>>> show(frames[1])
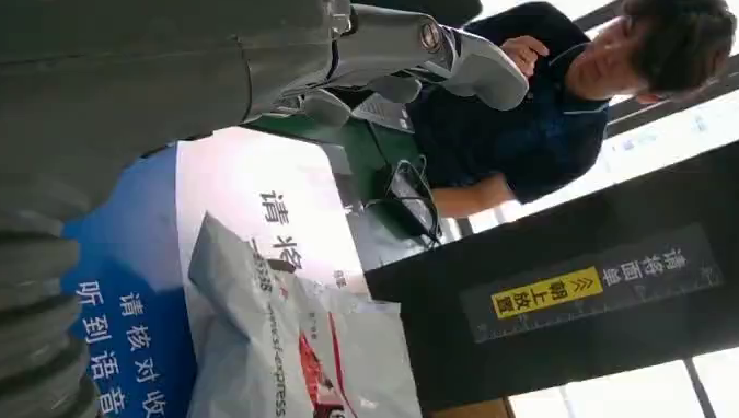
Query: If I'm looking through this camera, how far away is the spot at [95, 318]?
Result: About 24.3cm.
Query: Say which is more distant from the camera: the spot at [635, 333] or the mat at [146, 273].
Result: The spot at [635, 333].
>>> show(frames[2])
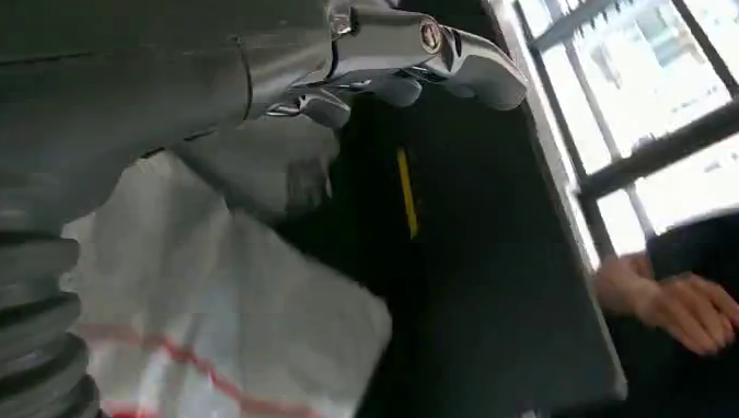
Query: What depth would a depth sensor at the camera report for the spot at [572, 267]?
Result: About 21.6cm.
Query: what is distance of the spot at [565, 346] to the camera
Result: About 21.5cm.
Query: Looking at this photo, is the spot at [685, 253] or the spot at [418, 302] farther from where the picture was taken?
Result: The spot at [685, 253].
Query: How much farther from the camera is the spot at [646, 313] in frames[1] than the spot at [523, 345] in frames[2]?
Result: 10.7cm.
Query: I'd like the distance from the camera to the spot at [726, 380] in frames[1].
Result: About 280.6cm.
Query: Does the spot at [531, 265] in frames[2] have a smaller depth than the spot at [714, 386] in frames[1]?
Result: Yes.
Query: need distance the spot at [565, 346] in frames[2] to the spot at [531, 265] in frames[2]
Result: About 4.6cm.
